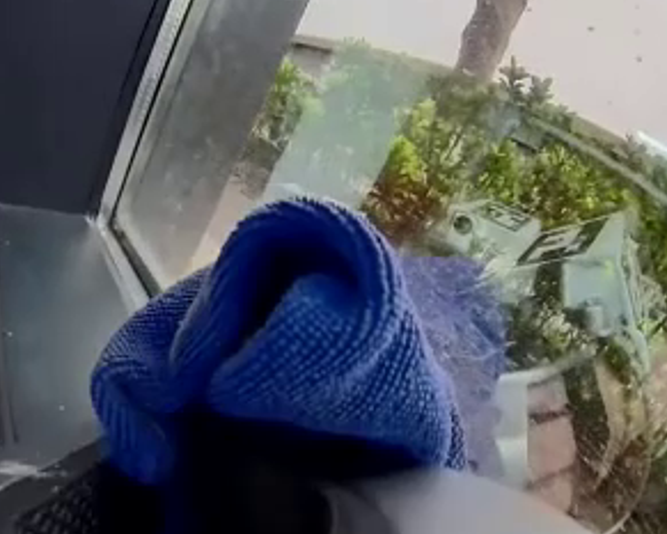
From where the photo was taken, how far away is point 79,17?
0.123 m

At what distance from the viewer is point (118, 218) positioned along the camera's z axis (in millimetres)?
204

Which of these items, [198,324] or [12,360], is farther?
[12,360]

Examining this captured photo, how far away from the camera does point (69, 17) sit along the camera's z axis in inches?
4.70

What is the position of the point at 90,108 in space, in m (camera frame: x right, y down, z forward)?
(-0.136, -0.097, 0.156)

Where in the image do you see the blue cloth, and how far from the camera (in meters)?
[285,333], 0.063 meters

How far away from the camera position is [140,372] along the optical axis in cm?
6.7

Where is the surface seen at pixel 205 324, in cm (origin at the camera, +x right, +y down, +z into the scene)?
(-2.6, 1.2, 6.8)

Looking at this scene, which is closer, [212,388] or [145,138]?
[212,388]

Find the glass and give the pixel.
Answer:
(530, 14)

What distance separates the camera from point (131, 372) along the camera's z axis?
6.6 cm

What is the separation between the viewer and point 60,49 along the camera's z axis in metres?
0.125

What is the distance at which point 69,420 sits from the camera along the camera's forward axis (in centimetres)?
9.7

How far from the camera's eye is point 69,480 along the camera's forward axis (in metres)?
0.052

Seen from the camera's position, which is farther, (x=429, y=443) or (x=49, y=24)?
(x=49, y=24)

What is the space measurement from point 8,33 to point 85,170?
0.098m

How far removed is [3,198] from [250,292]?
0.198m

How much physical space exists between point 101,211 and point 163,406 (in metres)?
0.192
